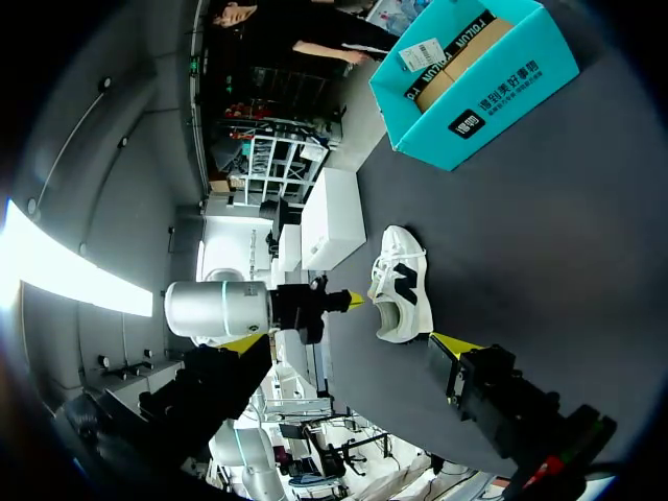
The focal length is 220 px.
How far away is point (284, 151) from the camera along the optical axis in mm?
4032

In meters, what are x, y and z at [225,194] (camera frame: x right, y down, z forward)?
(-3.154, -1.584, 4.789)

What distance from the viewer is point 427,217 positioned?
0.496m

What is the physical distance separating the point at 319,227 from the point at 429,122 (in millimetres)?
620

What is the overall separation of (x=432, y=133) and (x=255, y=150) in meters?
3.703

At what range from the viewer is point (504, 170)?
300mm

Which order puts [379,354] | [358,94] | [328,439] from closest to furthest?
[379,354] < [358,94] < [328,439]

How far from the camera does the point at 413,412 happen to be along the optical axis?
1.534 feet

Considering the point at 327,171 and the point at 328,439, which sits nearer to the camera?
the point at 327,171

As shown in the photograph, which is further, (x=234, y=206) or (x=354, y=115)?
(x=234, y=206)

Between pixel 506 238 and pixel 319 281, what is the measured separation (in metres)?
0.350

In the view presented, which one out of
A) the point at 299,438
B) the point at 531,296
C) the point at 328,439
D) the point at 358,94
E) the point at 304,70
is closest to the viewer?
the point at 531,296

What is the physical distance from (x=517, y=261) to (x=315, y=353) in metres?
1.355

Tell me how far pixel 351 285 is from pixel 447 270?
0.480m

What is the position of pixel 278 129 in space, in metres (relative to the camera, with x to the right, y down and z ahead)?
(-1.089, -1.927, 2.803)

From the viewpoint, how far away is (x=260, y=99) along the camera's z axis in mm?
2760

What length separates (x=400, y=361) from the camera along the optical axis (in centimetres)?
55.4

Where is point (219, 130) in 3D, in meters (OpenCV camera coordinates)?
(-2.170, -2.099, 2.738)

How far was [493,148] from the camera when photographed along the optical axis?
315mm

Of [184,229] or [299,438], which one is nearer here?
[299,438]

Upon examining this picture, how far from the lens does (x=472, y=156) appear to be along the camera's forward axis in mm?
364

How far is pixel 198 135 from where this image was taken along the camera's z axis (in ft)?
9.522

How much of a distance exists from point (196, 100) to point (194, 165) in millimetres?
1545
